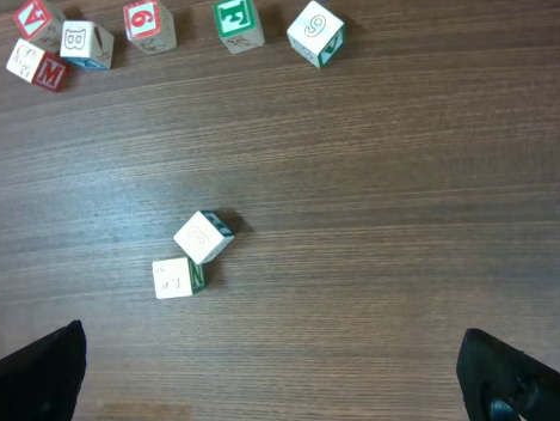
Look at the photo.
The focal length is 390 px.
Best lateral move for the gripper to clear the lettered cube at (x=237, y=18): right.
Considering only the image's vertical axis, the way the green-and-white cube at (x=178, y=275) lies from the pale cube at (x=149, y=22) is down.
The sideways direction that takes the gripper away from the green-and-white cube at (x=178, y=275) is right.
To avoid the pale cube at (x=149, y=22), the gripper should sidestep right.
